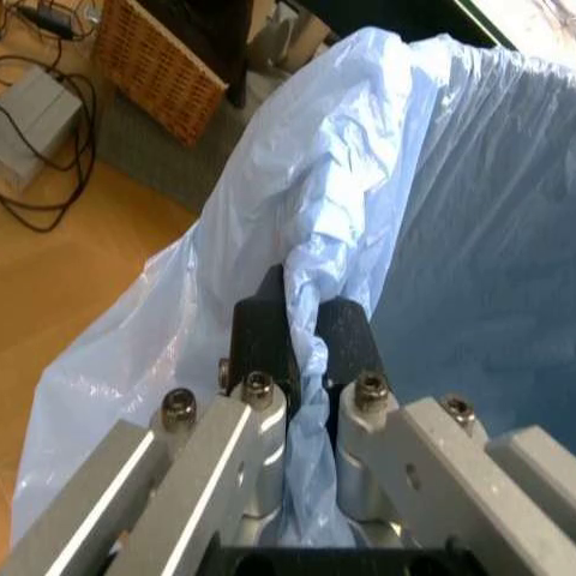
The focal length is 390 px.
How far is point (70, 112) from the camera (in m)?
0.910
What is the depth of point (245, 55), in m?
1.102
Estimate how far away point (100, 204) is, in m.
0.907
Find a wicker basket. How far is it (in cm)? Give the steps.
Pixel: (141, 57)
Edges: (127, 96), (178, 40)
Size in the image = √((178 − 127)² + (96 − 40)²) = 76 px
Physical size ≈ 16.9 cm
Depth = focal length × physical size ÷ size in the image = 390 × 16.9 ÷ 76 = 86.7 cm
